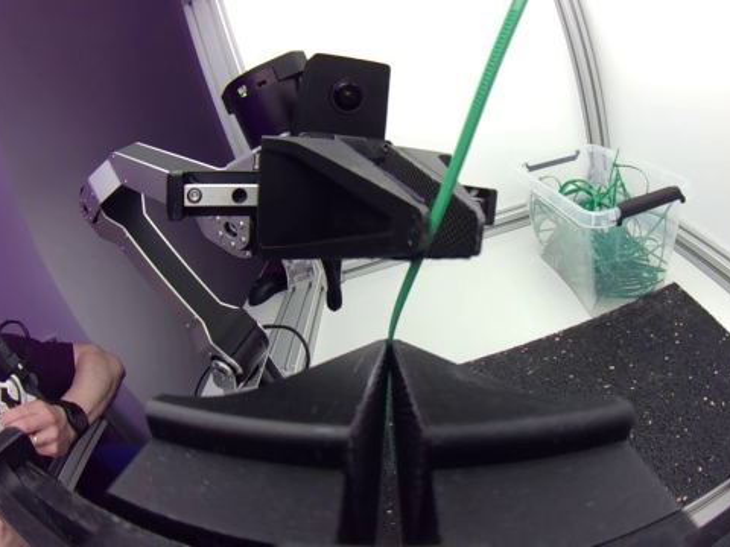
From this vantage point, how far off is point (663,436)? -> around 21.5 cm
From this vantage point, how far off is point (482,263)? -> around 63.3 cm
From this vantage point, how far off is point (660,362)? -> around 28.4 cm
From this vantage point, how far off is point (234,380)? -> around 38.2 cm
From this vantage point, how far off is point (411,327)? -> around 55.1 cm
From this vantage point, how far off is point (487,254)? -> around 65.9 cm
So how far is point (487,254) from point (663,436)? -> around 49.1 cm
